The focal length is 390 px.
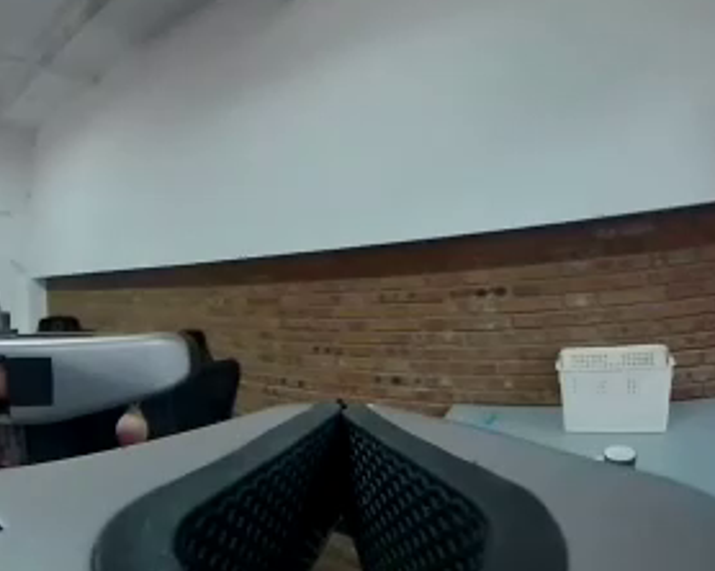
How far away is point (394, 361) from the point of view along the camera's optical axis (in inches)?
65.31

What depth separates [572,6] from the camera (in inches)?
41.40

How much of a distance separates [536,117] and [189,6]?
220.0 cm

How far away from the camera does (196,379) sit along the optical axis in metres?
0.164

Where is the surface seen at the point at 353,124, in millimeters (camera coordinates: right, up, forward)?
(-13, 658, 1496)

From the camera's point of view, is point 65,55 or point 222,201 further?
point 65,55

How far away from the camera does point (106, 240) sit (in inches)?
97.76

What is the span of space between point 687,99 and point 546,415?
3.819ft

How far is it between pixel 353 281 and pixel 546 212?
85.5 cm

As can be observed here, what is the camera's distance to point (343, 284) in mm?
1744

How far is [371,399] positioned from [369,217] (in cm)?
80.6

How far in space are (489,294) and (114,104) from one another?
287.4 cm

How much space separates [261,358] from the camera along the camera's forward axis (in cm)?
201.7

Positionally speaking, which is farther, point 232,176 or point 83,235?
point 83,235

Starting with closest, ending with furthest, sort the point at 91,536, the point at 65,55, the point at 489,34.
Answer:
the point at 91,536 → the point at 489,34 → the point at 65,55

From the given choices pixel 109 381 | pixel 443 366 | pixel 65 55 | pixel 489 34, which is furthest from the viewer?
pixel 65 55

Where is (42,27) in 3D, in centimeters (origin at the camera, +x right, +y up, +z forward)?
(-221.0, 170.5, 182.7)

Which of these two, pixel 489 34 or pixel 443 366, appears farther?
pixel 443 366

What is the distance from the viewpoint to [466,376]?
4.983 ft

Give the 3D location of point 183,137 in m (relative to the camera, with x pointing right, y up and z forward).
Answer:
(-1.014, 0.835, 2.005)

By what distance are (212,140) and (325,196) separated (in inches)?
32.33

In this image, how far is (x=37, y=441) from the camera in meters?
0.143

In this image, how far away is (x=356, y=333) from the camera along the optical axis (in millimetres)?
1733
